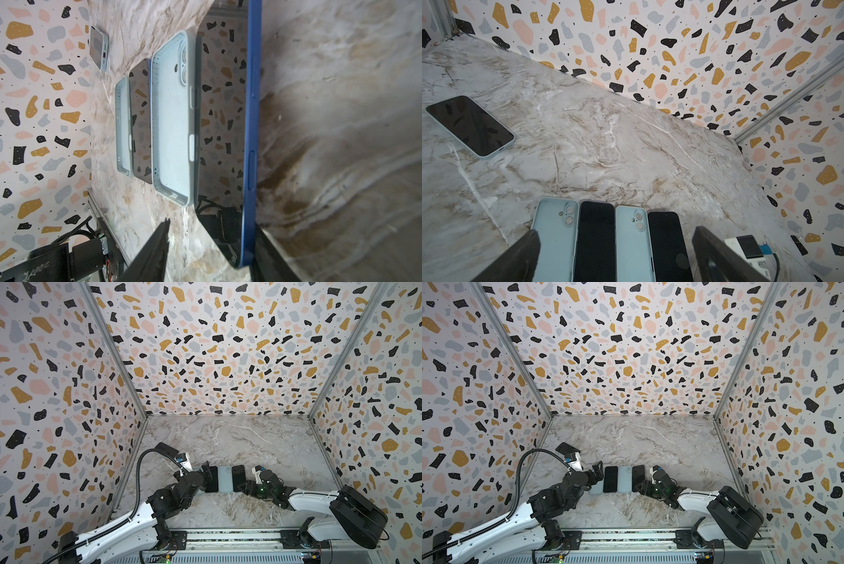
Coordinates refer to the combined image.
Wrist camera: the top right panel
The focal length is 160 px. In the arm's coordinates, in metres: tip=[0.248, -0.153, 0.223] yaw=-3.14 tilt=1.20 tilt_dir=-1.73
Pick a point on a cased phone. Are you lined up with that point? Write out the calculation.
Cased phone: at (470, 127)
Spot straight below the gripper: (560, 273)
Offset right in the picture ≈ -0.217 m
Offset up in the picture ≈ 0.211 m
Picture right, in the arm's axes = (cos(yaw), sin(yaw)) = (cos(-3.14), sin(-3.14)) = (-1.000, -0.002)
Picture up, in the arm's axes = (-sin(yaw), cos(yaw)) = (0.002, -1.000)
Move = offset right × picture right + offset up × picture up = -0.217 × (-1.000, -0.002) + 0.211 × (0.002, -1.000) = (0.217, -0.211) m
New position = tip + move = (0.248, -0.153) + (0.217, -0.211) = (0.465, -0.364) m
Length of the move = √(0.217² + (-0.211)²) = 0.303 m
Lined up (within 0.02 m)? 0.303 ≥ 0.02, so no
